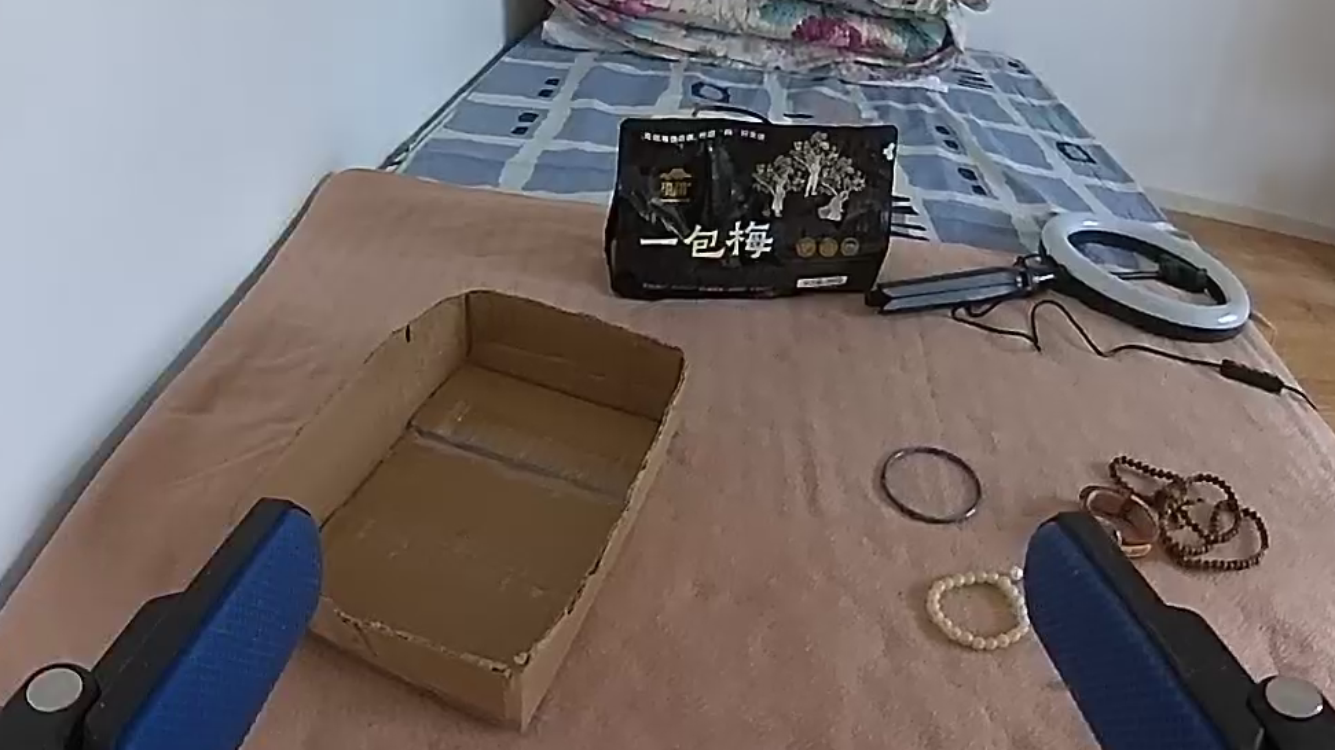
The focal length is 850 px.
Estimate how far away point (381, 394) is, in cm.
49.5
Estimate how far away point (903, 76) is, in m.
1.377
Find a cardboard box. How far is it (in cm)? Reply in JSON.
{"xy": [475, 480], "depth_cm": 49.0}
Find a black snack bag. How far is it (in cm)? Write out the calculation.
Pixel: (719, 206)
Edge pixels: (750, 120), (750, 296)
Size in pixels = 296 − 120 = 176 px
Physical size ≈ 14.8 cm
Distance = focal length × physical size ÷ size in pixels = 850 × 14.8 ÷ 176 = 71.5 cm
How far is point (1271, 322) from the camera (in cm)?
146.0
